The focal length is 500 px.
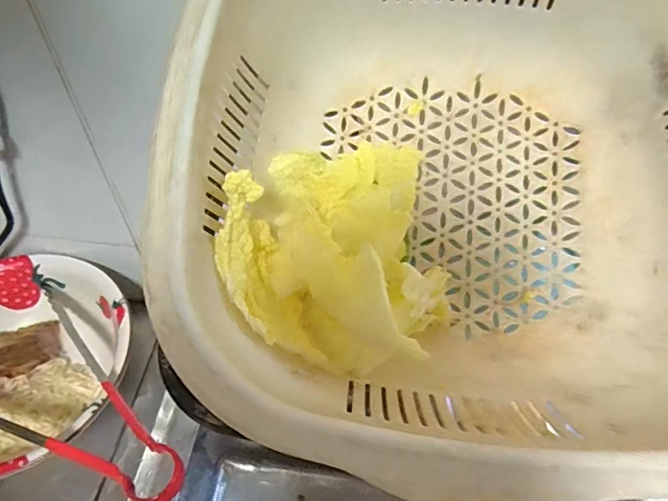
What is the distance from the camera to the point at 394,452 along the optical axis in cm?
17.3

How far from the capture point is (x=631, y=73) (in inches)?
10.66

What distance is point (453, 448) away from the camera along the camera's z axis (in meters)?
0.17

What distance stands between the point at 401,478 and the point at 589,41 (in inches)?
9.77

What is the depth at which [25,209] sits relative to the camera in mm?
515

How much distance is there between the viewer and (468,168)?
0.978 ft

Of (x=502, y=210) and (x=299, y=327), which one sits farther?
(x=502, y=210)

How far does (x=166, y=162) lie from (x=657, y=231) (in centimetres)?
23.7

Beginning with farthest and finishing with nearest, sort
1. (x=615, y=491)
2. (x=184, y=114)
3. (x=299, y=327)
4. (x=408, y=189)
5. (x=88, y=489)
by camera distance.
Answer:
(x=88, y=489) > (x=408, y=189) > (x=299, y=327) > (x=184, y=114) > (x=615, y=491)

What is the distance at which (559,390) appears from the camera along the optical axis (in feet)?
0.78

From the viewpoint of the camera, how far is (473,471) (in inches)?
6.60

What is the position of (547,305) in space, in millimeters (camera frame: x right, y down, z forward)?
(118, 30, 277)

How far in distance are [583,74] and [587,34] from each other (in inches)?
0.84

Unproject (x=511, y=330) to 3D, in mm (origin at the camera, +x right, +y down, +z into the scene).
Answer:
(97, 44, 274)

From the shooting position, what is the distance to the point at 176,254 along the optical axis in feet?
0.63

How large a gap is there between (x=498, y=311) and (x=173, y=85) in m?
0.20

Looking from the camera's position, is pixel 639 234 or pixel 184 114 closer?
pixel 184 114

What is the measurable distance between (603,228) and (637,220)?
0.054ft

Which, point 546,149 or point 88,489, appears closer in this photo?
point 546,149

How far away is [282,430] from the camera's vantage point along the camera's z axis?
6.92 inches

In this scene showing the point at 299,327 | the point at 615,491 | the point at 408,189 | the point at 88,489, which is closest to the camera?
the point at 615,491

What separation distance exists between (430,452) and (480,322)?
12.0 centimetres

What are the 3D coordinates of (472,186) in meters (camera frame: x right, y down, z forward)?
(0.081, -0.037, 0.296)
